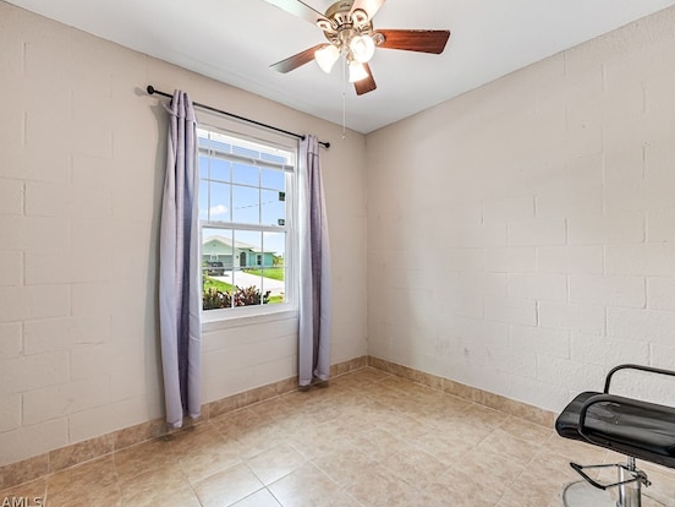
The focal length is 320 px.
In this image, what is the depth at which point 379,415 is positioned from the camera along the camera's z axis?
2.55 m

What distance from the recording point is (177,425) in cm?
229

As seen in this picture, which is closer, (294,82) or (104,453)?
(104,453)

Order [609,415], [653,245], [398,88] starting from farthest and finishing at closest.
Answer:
[398,88] → [653,245] → [609,415]

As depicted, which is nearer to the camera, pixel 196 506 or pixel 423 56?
pixel 196 506

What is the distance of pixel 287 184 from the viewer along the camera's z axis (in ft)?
10.4

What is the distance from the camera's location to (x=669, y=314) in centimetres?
184

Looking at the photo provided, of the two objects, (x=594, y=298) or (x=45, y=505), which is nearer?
(x=45, y=505)

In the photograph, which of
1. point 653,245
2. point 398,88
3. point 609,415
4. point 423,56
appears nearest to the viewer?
point 609,415

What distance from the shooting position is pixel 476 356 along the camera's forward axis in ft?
9.02

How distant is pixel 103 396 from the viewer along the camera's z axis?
2.12m

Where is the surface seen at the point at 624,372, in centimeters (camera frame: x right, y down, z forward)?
(183, 76, 201)

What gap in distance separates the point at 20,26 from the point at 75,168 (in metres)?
0.81

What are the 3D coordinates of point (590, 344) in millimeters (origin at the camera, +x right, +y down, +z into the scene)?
(1708, 614, 2131)

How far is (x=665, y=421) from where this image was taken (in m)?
1.48

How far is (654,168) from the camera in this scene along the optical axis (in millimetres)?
1892

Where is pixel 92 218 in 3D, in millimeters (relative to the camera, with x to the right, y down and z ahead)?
(-1553, -222, 2110)

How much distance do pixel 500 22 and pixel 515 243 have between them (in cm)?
150

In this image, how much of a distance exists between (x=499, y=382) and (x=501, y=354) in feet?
0.77

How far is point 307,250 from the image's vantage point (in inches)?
120

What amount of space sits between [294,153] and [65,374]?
94.0 inches

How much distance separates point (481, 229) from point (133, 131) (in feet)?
9.00

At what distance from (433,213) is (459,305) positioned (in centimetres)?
90
